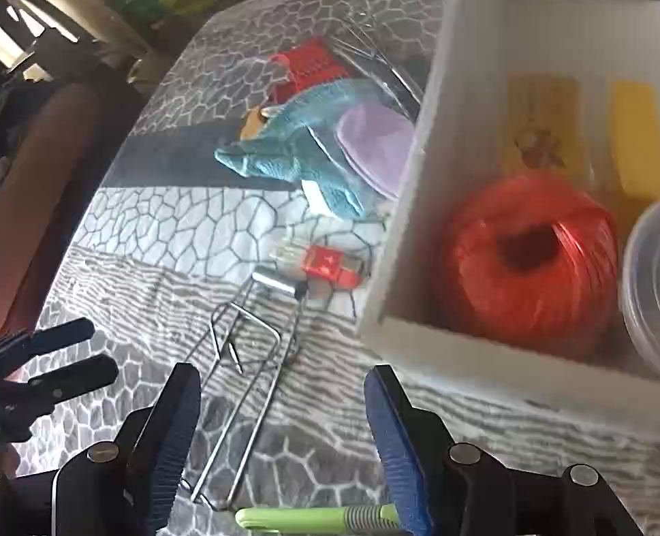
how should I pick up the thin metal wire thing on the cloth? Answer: Close the fingers across its narrow width and grip gently so the thin wire doesn't bend.
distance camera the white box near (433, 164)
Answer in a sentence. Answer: The white box near (433, 164) sits about 7.6 inches away.
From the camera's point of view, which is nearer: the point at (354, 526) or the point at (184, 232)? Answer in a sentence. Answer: The nearer one is the point at (354, 526).
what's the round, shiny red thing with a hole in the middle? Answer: It looks like a roll of red plastic twine.
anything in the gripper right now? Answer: No, nothing between the fingers
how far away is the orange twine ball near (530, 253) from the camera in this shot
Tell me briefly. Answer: About 6.3 inches.
